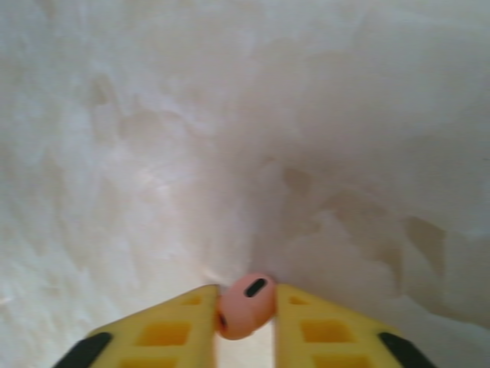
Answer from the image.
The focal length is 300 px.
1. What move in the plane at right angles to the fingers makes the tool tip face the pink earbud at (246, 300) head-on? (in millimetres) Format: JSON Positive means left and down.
{"left_mm": 0, "down_mm": -6}
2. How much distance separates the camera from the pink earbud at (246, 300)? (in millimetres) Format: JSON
{"answer_mm": 85}
